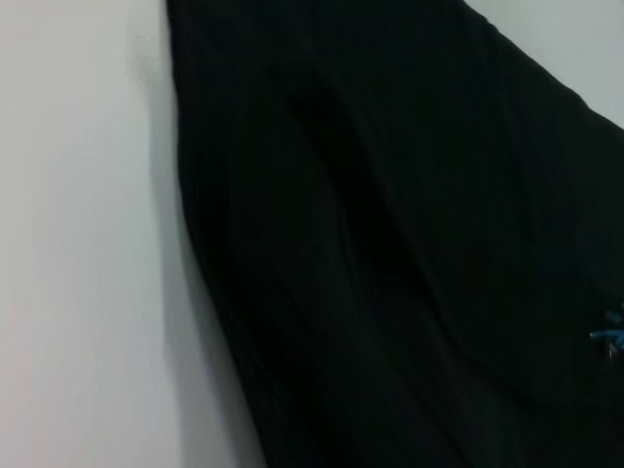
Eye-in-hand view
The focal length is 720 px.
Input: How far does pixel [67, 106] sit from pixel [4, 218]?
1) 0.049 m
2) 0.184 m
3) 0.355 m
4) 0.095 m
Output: 1
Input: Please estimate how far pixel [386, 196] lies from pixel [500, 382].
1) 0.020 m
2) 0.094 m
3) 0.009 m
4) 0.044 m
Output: 2
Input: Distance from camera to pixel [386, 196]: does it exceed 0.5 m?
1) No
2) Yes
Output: 1
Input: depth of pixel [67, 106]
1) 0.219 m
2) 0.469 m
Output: 1
